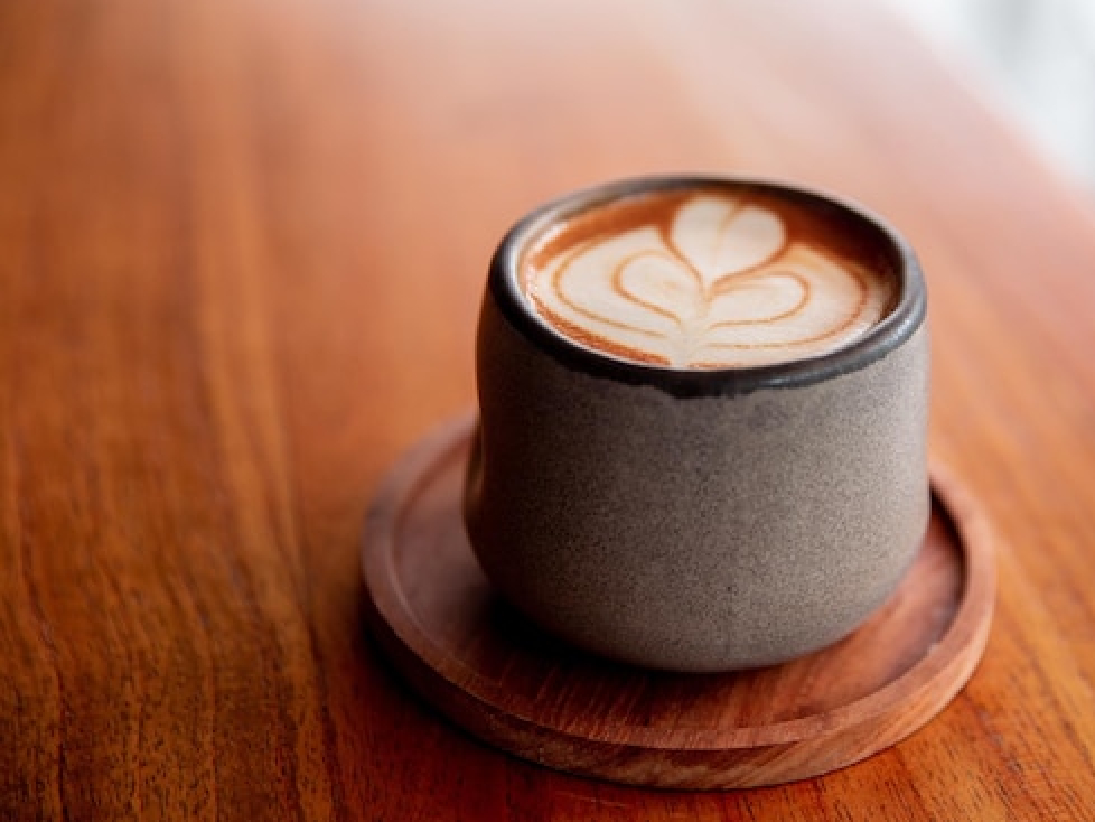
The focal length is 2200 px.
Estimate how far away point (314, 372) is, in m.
0.527
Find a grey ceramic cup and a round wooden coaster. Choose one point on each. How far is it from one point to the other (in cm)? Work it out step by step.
Grey ceramic cup: pixel (699, 473), depth ~ 38.4 cm
Round wooden coaster: pixel (661, 704), depth ~ 41.2 cm
Gap in the image plane ~ 4.5 cm
Depth gap = 41.2 - 38.4 = 2.8 cm
Distance = sqrt(gap in the image plane**2 + depth gap**2) = sqrt(4.5**2 + 2.8**2) = 5.3 cm
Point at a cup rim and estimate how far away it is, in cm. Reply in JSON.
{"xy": [704, 379], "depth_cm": 37.8}
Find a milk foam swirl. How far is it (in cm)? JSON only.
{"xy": [708, 290], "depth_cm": 42.3}
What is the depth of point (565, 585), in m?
0.403
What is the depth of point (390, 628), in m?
0.426
